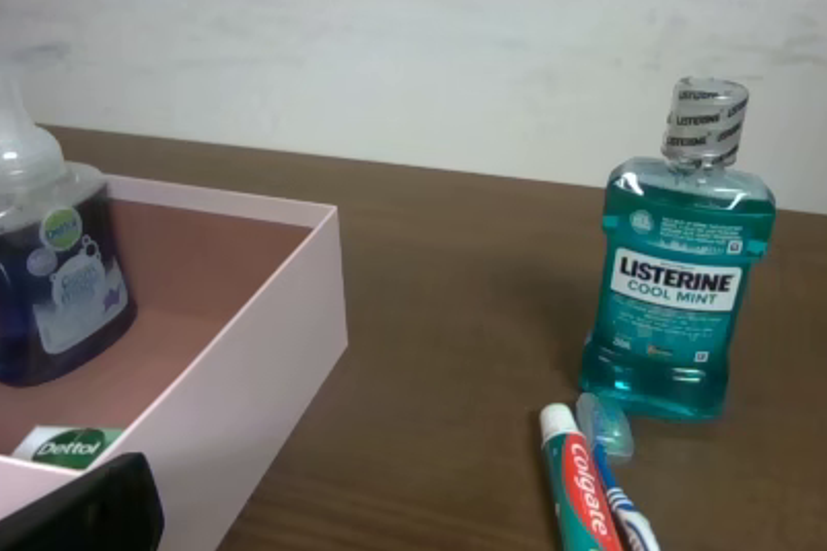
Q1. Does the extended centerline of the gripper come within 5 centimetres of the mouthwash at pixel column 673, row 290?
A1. no

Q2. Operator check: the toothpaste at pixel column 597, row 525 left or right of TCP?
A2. right

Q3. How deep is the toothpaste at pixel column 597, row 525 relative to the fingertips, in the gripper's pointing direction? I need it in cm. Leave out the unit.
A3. 12.9

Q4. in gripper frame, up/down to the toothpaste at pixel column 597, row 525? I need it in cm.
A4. down: 14.6

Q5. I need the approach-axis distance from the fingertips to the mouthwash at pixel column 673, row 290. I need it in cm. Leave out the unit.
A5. 20.8

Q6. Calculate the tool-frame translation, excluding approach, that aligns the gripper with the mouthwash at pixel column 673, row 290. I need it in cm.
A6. right: 9.2 / down: 8.0

